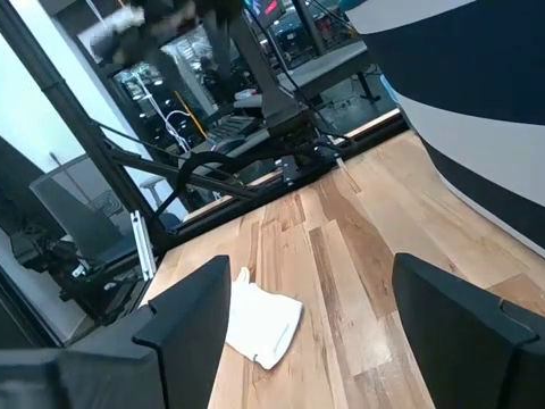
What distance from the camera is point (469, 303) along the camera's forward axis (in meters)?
0.072

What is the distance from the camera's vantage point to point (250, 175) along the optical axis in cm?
86.5

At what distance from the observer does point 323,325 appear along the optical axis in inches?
13.95

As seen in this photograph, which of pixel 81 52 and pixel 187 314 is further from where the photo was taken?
pixel 81 52

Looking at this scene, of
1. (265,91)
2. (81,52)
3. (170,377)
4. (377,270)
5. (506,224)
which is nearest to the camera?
(170,377)

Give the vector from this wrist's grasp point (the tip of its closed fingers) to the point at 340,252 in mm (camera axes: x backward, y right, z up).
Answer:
(-345, 70, -40)

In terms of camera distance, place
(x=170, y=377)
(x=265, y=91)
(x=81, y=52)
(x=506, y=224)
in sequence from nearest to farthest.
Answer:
1. (x=170, y=377)
2. (x=506, y=224)
3. (x=265, y=91)
4. (x=81, y=52)

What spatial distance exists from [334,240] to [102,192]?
2.266 meters

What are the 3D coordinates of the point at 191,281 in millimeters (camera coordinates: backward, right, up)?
(-87, -19, -18)

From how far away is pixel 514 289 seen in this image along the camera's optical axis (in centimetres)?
28.1

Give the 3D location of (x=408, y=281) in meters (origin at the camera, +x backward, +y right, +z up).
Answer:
(-0.094, 0.035, -0.020)

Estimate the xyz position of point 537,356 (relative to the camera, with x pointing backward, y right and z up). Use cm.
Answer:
(-5.4, 4.0, -2.3)

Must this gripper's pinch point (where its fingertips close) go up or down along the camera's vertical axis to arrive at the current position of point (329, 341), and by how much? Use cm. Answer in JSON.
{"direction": "down", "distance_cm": 10.5}

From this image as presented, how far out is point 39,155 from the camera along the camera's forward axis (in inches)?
108.40

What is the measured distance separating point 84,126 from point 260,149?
1.074 feet

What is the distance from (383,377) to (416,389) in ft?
0.088

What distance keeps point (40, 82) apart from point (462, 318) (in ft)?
2.525

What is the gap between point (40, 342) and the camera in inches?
94.71

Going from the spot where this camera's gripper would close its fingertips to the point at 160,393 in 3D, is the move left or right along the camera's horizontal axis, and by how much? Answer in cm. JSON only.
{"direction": "left", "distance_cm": 3.1}

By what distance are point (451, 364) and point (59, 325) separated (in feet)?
10.360

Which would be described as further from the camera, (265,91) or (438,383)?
(265,91)

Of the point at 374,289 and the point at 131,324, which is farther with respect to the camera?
the point at 374,289

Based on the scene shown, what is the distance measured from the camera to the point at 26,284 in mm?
2588

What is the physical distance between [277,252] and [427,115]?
29.2 centimetres

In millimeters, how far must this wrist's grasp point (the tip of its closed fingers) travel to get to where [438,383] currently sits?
42

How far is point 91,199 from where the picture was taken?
7.827 feet

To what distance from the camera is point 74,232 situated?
86.67 inches
